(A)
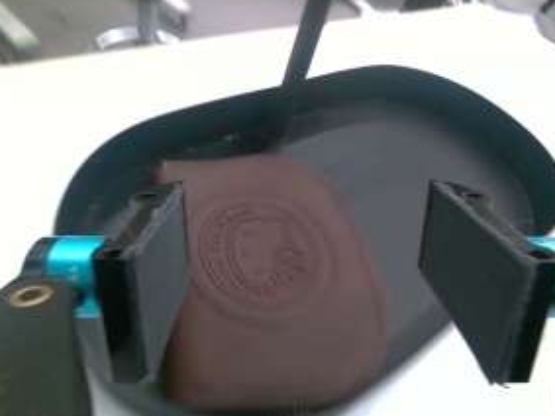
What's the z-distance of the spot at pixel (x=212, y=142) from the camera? 0.240 metres.
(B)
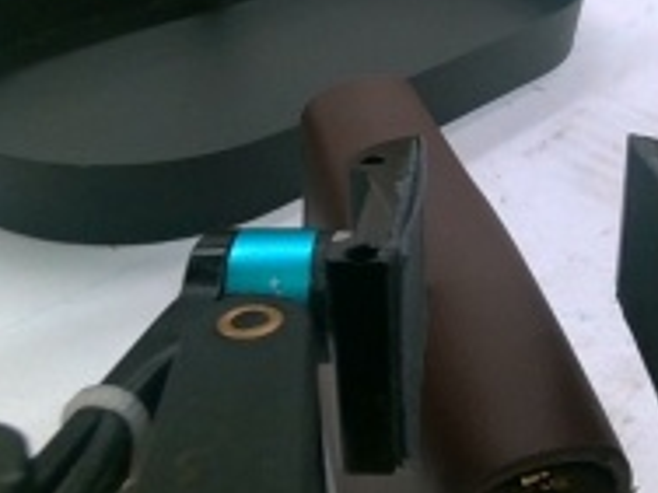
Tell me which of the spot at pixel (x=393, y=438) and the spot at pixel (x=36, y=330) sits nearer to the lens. The closer one is the spot at pixel (x=393, y=438).
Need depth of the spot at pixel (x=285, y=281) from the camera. Roughly 0.088 metres.
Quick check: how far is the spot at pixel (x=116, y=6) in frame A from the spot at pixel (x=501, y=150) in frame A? They're about 1.635 metres apart.
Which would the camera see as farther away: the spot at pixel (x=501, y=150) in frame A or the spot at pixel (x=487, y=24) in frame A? The spot at pixel (x=487, y=24) in frame A is further.
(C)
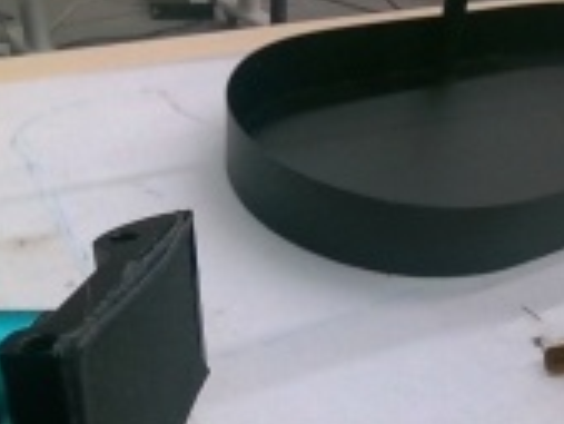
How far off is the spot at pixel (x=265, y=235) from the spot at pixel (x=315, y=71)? It's about 0.115 metres.
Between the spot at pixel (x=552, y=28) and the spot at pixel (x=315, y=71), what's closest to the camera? Looks like the spot at pixel (x=315, y=71).
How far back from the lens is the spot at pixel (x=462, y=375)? I'd estimate 0.213 metres.
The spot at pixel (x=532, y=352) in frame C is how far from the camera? The camera is 0.222 metres from the spot at pixel (x=532, y=352) in frame C.
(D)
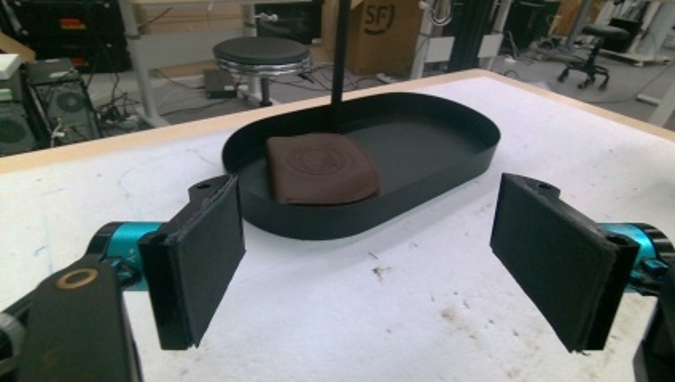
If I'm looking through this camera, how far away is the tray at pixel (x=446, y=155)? Close to 0.371 metres.
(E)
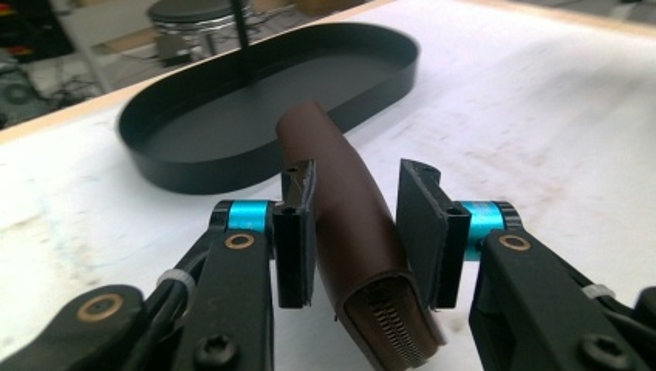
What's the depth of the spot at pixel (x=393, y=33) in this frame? Roughly 0.370 metres from the viewpoint.
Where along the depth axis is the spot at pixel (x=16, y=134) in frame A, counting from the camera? Its depth is about 0.218 metres.
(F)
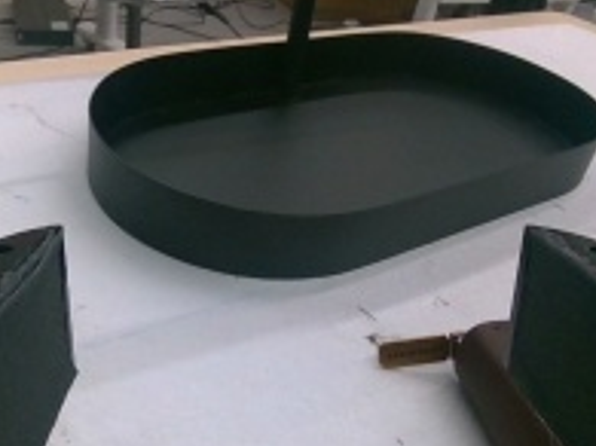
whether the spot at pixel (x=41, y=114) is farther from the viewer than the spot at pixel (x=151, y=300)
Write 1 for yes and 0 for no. 1
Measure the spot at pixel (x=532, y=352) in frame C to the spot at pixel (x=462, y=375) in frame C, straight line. About 0.027 metres, straight-line.
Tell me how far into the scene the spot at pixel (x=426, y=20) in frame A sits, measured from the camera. The depth is 0.460 metres.
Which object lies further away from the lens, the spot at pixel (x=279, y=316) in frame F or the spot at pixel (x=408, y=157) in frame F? The spot at pixel (x=408, y=157) in frame F, I'd say.
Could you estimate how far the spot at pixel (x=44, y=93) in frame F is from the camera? Around 0.355 metres.
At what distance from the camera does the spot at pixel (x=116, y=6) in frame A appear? Looks like 1.565 metres.
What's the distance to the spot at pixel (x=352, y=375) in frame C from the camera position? Its depth is about 0.214 metres.
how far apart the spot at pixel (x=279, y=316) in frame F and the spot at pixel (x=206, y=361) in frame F Estimated: 0.037 metres.
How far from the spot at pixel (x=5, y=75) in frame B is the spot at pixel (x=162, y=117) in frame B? Approximately 0.067 metres.
